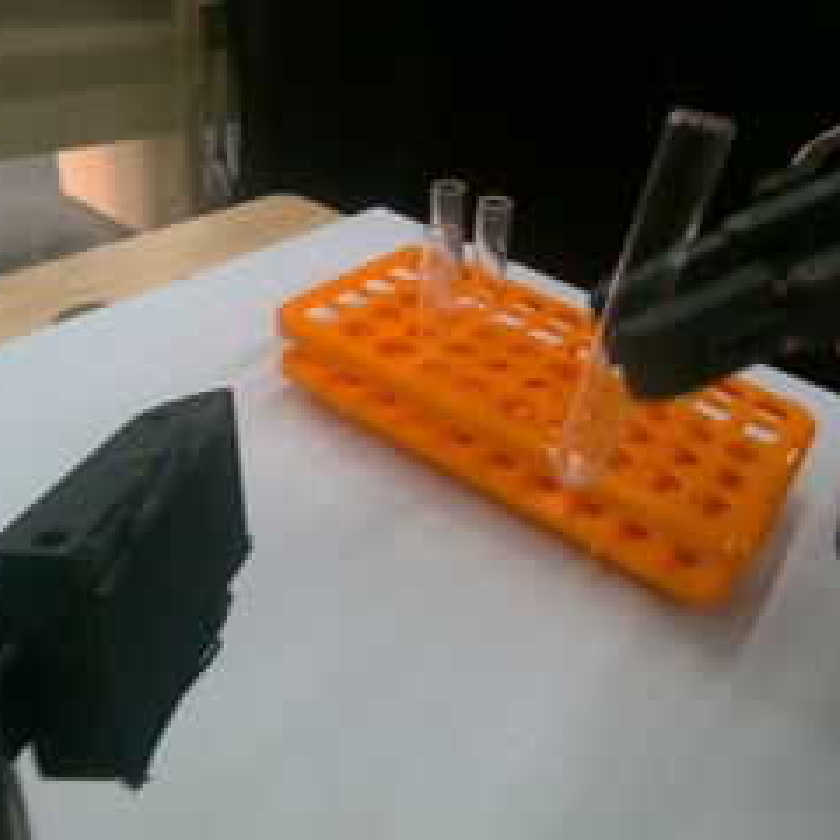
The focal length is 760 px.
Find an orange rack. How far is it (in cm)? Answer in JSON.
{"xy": [673, 516], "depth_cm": 29.0}
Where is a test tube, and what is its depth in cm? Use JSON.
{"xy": [698, 131], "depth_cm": 16.5}
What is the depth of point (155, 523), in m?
0.074
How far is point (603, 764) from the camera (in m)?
0.255
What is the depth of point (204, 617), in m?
0.085
